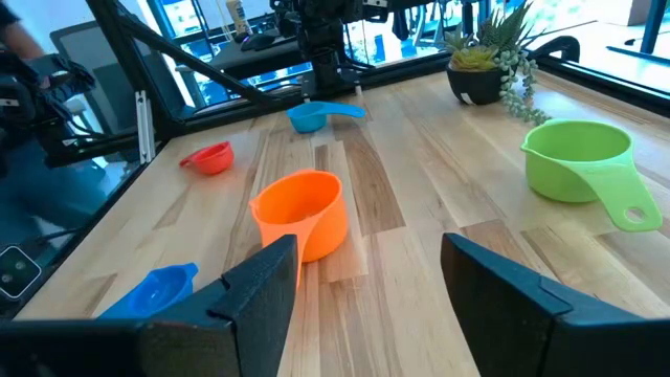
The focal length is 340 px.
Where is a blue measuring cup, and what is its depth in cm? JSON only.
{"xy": [308, 114], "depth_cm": 59.6}
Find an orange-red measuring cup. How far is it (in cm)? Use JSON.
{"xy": [298, 208], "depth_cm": 34.3}
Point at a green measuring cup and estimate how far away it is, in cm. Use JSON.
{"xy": [580, 167], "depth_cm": 26.5}
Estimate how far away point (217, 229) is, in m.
0.392
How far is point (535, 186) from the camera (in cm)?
32.1
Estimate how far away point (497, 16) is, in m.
0.489
